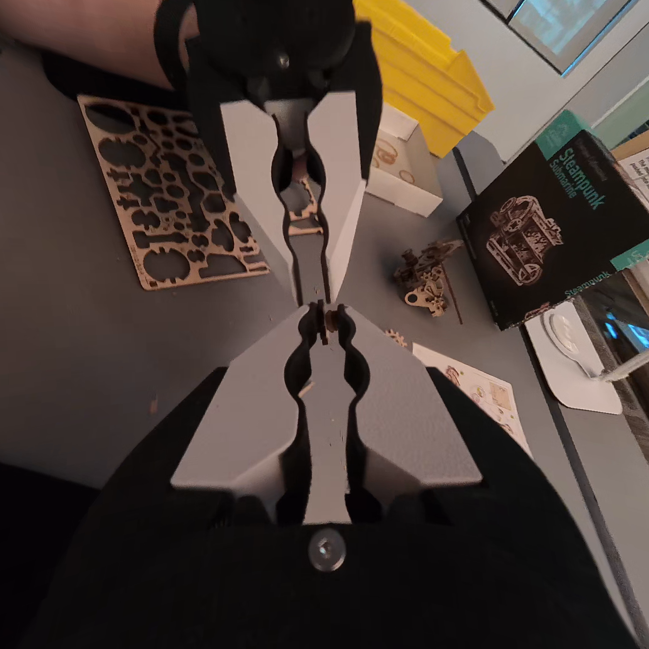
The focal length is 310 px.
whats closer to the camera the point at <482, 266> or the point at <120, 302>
the point at <120, 302>
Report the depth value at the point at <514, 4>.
about 226.1 cm
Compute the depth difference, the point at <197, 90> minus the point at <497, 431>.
about 8.0 cm
